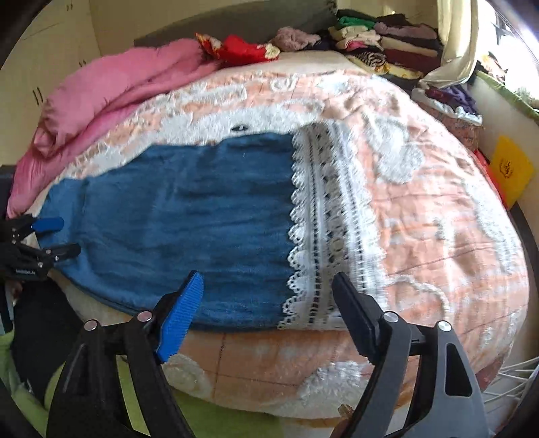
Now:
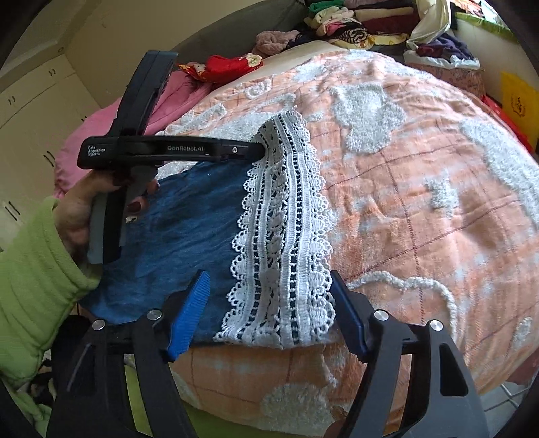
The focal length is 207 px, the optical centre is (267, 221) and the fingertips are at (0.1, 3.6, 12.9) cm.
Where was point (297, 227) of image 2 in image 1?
[357, 231]
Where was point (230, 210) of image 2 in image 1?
[272, 199]
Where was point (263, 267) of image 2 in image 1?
[324, 261]
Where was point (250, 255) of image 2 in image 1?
[309, 248]
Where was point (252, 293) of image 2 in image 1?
[312, 283]
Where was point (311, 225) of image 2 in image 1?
[368, 232]
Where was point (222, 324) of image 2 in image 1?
[283, 310]
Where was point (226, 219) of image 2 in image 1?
[269, 207]
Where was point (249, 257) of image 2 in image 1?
[308, 250]
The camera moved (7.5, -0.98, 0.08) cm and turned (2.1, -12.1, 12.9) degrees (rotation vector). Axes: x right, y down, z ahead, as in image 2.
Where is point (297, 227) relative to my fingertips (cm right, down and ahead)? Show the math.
Same point in image 1: (357, 231)
Lens distortion: small
Without the rotation = (357, 231) rotated by (-2.1, 12.1, -12.9) degrees = (416, 212)
Shift in x = 416 - 297 = 119 px
Pixels from centre = 416 - 267 = 149 px
Depth = (focal length * move right - pixels from centre * move ahead) / shift = (207 * 7.5 - 149 * 0.08) / 119 = (1552.5 - 11.92) / 119 = 1540.58 / 119 = 12.9 cm
Right of the camera = (x - centre x) * depth / focal length = (297 - 267) * 12.9 / 207 = 1.9 cm
Down from the camera = (y - centre y) * depth / focal length = (227 - 221) * 12.9 / 207 = 0.4 cm
From the fingertips = (right, down, depth) - fingertips = (1.9, 0.4, 12.9) - (0.1, 3.6, 12.9) = (1.8, -3.2, 0.0) cm
Between the fingers? no
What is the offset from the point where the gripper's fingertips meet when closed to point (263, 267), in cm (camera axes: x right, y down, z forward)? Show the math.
Same point in image 1: (324, 261)
Lens distortion: small
Without the rotation = (324, 261) rotated by (-2.1, 12.1, -12.9) degrees = (384, 253)
Shift in x = 384 - 263 = 121 px
Pixels from centre = 384 - 267 = 117 px
Depth = (focal length * move right - pixels from centre * move ahead) / shift = (207 * 7.5 - 117 * 0.08) / 121 = (1552.5 - 9.36) / 121 = 1543.14 / 121 = 12.8 cm
Right of the camera = (x - centre x) * depth / focal length = (263 - 267) * 12.8 / 207 = -0.2 cm
Down from the camera = (y - centre y) * depth / focal length = (267 - 221) * 12.8 / 207 = 2.8 cm
From the fingertips = (right, down, depth) - fingertips = (-0.2, 2.8, 12.8) - (0.1, 3.6, 12.9) = (-0.3, -0.8, -0.1) cm
Between the fingers? yes
